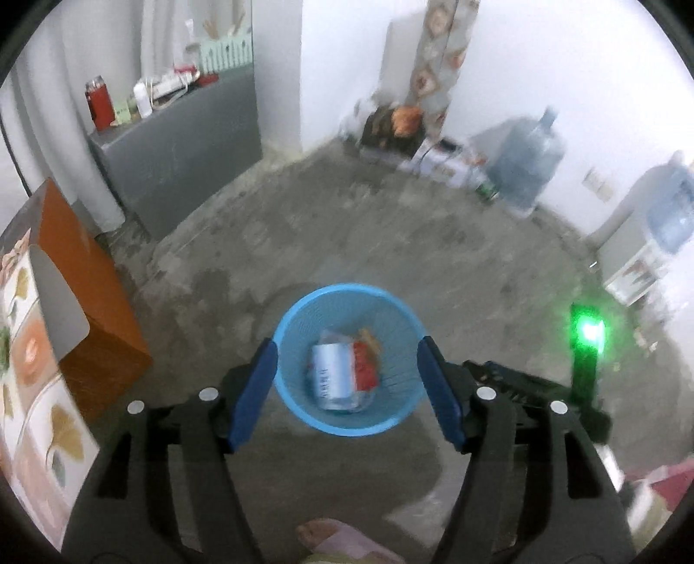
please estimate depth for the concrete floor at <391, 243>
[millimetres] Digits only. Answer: 811
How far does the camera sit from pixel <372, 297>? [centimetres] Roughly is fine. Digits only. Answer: 46
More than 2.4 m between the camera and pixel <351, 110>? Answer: No
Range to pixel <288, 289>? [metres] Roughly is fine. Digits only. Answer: 0.71
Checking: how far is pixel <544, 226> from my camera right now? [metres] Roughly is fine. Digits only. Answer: 0.95
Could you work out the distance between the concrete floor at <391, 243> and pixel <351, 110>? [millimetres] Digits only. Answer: 734
